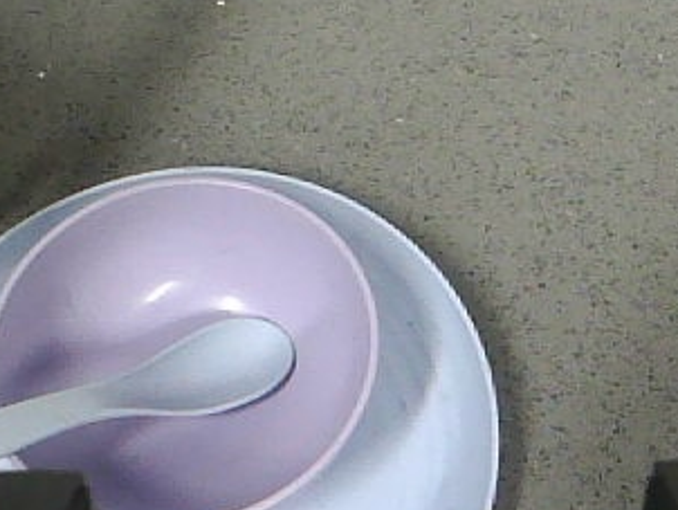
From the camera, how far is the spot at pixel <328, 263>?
It's roughly 15.8 in from the lens.
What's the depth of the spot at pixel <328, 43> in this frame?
I'd say 20.7 in.
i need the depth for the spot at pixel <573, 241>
The spot at pixel <573, 241> sits about 18.3 in away.
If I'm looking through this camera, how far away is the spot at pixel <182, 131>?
The camera is 19.7 in from the spot at pixel <182, 131>.
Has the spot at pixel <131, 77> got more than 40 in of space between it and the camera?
no
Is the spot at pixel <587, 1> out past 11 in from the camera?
yes
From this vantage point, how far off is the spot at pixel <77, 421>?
Around 14.3 in.
